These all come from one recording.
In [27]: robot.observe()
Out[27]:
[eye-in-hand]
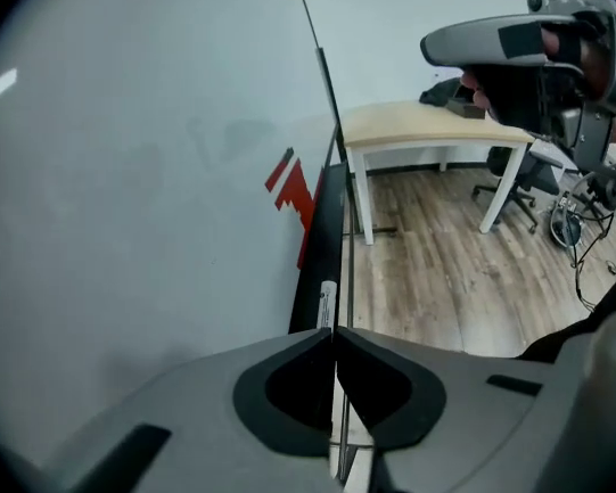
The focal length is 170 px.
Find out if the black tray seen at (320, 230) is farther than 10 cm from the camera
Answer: Yep
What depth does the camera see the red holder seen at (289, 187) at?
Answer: Looks like 19.5 cm.
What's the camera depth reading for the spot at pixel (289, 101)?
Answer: Close to 20.7 cm.
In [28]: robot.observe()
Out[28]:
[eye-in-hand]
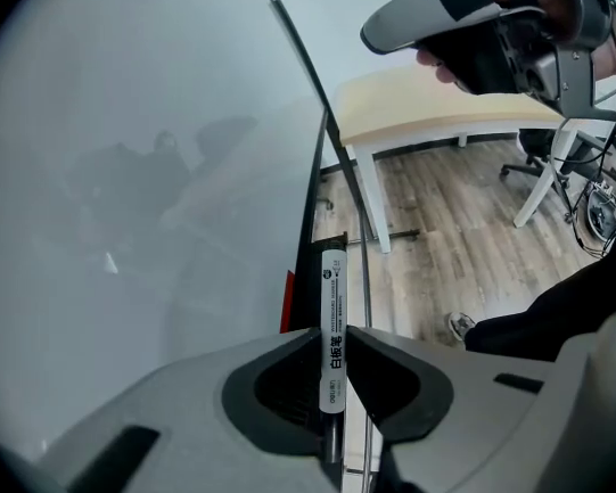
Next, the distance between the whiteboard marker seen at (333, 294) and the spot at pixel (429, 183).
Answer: Best guess: 138.3 cm.
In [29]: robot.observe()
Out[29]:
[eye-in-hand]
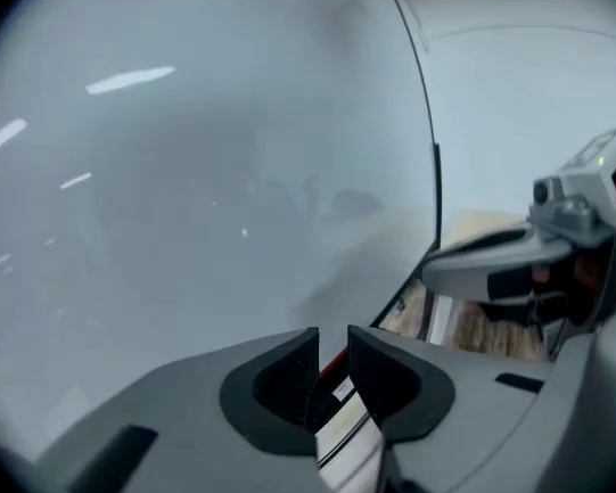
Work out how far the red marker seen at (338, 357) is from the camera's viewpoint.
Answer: It's about 21.6 cm away.
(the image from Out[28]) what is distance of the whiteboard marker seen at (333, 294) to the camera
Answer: Approximately 11.3 cm.
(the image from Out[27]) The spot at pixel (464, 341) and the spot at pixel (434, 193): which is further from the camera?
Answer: The spot at pixel (434, 193), it's more distant.
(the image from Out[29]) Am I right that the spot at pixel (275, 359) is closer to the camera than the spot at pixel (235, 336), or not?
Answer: Yep
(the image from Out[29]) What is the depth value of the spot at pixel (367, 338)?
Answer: 8.8 cm from the camera.
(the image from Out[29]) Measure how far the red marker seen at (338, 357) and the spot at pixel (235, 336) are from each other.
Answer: I'd say 16.1 cm.
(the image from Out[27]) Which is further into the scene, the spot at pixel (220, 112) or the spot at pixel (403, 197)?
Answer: The spot at pixel (403, 197) lies farther out.
